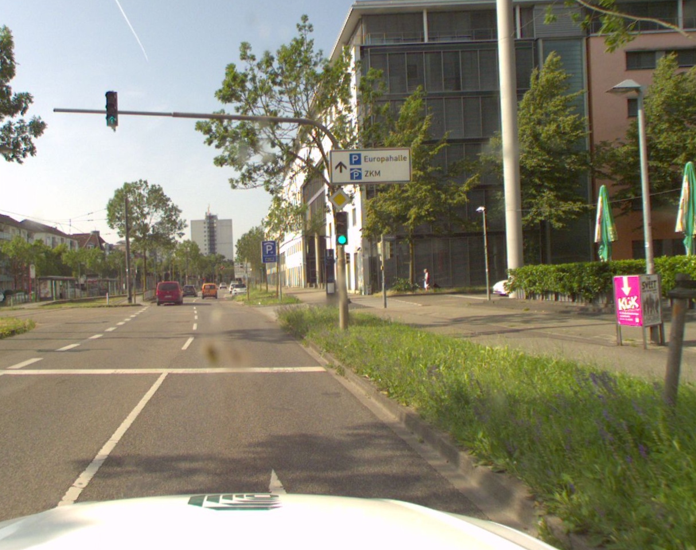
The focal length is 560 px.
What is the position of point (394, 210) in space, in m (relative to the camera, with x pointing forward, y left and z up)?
(36.77, -2.55, 4.04)

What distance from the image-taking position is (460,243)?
4414 cm

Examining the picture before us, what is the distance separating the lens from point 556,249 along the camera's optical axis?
45.8 meters

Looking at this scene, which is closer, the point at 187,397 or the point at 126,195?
the point at 187,397

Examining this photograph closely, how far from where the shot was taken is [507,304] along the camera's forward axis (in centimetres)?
2377

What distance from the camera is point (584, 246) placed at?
150 ft

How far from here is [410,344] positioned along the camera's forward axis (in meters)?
9.91

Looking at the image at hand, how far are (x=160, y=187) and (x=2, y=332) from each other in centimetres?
3856

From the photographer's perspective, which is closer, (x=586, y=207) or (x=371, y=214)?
(x=371, y=214)

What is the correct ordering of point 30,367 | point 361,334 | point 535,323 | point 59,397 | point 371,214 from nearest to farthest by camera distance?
point 59,397
point 30,367
point 361,334
point 535,323
point 371,214

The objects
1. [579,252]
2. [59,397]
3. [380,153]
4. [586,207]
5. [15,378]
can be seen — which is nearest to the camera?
[59,397]

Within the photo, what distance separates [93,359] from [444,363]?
713cm

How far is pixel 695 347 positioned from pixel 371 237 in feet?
96.1

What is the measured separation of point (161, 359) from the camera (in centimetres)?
1086

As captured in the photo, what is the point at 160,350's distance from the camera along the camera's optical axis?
12.5 meters

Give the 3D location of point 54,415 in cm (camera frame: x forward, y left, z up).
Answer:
(605, 351, -167)

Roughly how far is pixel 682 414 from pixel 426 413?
2152 millimetres

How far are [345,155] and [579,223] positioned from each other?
36.0 m

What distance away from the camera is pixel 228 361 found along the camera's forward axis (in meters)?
10.7

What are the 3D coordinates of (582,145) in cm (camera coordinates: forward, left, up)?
(4602, -1647, 936)

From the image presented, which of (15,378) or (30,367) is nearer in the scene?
(15,378)

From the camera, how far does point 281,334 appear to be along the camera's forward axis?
55.0ft

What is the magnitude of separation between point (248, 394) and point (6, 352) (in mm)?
7866
